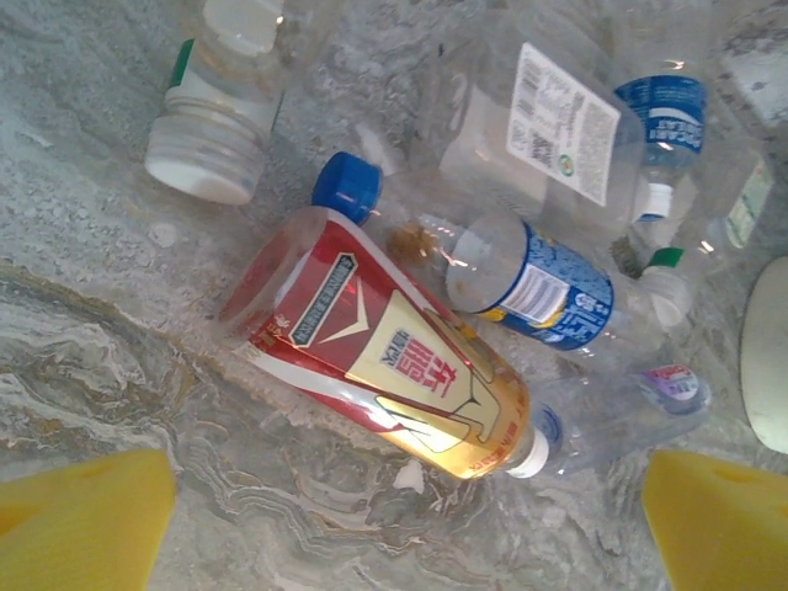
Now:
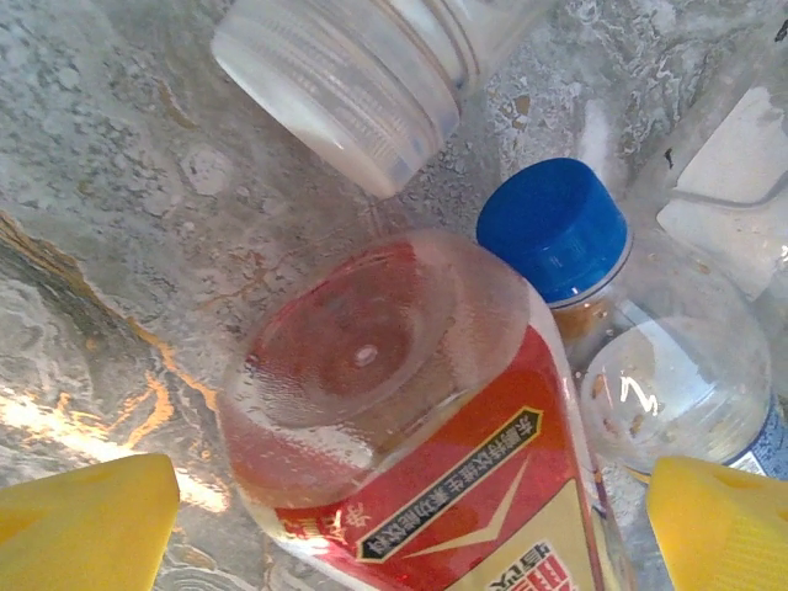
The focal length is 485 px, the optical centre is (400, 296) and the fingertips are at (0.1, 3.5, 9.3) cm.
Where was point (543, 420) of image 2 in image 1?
[356, 258]
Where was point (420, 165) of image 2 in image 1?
[258, 181]
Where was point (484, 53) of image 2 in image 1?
[263, 124]
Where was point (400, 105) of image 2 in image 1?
[233, 156]
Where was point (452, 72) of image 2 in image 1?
[251, 137]
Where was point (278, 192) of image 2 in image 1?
[204, 233]
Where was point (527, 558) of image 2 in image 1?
[396, 340]
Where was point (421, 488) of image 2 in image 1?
[307, 302]
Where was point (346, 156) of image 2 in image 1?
[216, 185]
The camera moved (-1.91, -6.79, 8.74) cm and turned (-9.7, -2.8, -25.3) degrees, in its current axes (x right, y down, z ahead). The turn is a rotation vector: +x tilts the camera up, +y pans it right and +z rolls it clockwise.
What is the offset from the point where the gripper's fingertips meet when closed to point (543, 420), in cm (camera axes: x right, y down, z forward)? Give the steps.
Same point in image 1: (356, 258)
Lens distortion: small
With the camera's turn undone = (356, 258) rotated by (9.7, 2.8, 25.3) degrees = (417, 166)
Shift in y = 166 - 420 = -254 px
Pixels from centre = 166 - 296 = -130 px
Depth = (focal length * move down - pixels from centre * move ahead) / shift = (485 * (-6.79) - (-130) * 8.74) / (-254) = (-3293.15 - (-1136.2)) / (-254) = -2156.95 / (-254) = 8.5 cm
Right of the camera = (x - centre x) * depth / focal length = (543 - 400) * 8.5 / 485 = 2.5 cm
Down from the camera = (y - centre y) * depth / focal length = (420 - 296) * 8.5 / 485 = 2.2 cm
From the fingertips = (right, down, depth) - fingertips = (2.5, 2.2, 8.5) - (0.1, 3.5, 9.3) = (2.4, -1.3, -0.8) cm
Is that point where the fingertips would close? maybe
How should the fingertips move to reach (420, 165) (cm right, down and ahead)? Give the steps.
Same point in image 1: (258, 181)
Lens distortion: small
With the camera's turn undone = (258, 181) rotated by (9.7, 2.8, 25.3) degrees = (359, 45)
Shift in y = 45 - 165 = -120 px
Pixels from centre = 45 - 296 = -251 px
Depth = (focal length * move down - pixels from centre * move ahead) / shift = (485 * (-6.79) - (-251) * 8.74) / (-120) = (-3293.15 - (-2193.74)) / (-120) = -1099.41 / (-120) = 9.2 cm
Right of the camera = (x - centre x) * depth / focal length = (420 - 400) * 9.2 / 485 = 0.4 cm
Down from the camera = (y - centre y) * depth / focal length = (165 - 296) * 9.2 / 485 = -2.5 cm
From the fingertips = (right, down, depth) - fingertips = (0.4, -2.5, 9.2) - (0.1, 3.5, 9.3) = (0.3, -6.0, -0.1) cm
Is that point where the fingertips would close? no
